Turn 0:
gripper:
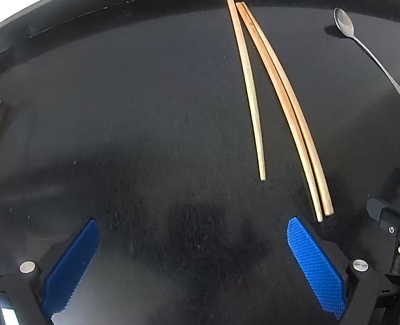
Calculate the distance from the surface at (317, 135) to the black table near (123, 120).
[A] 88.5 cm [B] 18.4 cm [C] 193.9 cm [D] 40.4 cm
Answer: B
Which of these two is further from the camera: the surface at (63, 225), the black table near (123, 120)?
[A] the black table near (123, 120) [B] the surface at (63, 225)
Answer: A
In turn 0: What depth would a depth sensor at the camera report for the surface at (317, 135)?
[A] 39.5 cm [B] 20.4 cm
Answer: B
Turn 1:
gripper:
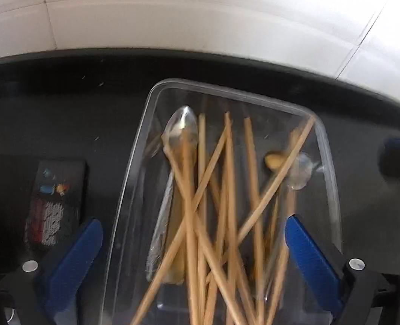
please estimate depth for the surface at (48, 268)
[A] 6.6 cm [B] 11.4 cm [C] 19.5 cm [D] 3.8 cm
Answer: A
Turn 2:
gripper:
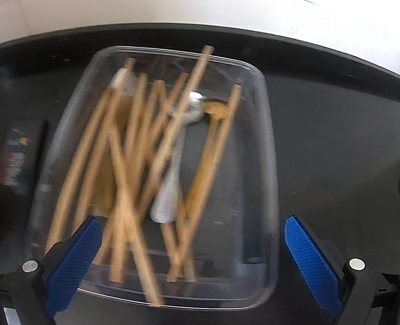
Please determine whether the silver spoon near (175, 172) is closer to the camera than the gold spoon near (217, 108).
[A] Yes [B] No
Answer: A
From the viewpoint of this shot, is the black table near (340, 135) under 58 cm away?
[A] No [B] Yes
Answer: B
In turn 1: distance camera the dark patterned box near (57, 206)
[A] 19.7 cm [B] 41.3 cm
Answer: A
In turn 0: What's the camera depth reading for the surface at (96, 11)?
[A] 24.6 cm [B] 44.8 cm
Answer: A
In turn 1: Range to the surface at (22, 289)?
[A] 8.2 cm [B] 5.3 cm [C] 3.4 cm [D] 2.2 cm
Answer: B
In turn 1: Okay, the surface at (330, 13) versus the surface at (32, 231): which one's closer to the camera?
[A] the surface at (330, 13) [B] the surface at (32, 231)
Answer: B
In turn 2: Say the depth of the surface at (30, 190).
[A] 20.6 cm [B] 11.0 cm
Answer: A
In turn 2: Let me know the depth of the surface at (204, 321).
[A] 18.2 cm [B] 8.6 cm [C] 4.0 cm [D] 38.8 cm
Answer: A
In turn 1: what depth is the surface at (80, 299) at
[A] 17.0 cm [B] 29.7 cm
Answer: A
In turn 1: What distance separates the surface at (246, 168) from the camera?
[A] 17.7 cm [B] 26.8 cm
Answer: B
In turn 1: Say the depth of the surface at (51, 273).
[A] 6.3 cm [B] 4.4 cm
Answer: A
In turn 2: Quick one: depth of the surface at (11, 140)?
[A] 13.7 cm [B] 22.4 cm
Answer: B
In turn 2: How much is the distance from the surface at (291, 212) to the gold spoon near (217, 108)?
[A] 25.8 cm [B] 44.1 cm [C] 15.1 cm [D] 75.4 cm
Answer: C
